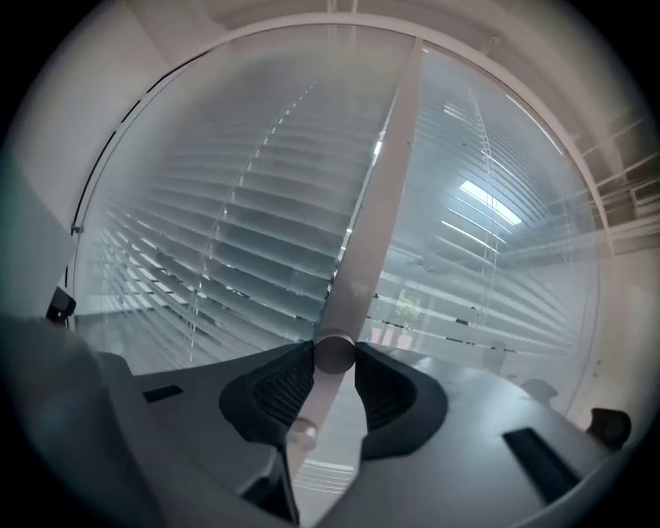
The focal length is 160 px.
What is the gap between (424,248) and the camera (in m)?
0.403

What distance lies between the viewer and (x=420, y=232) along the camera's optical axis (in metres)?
0.405

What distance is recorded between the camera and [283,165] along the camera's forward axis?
1.401 ft

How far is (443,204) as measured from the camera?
16.08 inches

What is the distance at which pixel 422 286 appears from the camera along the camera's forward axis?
15.64 inches

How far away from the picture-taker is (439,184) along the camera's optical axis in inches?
16.18

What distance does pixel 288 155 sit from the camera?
430 millimetres

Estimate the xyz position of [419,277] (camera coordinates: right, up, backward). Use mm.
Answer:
(240, -38, -399)

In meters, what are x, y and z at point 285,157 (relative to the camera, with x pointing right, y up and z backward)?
(-0.153, 0.343, -0.429)

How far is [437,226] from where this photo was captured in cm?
40.6

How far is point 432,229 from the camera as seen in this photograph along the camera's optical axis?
40.6cm
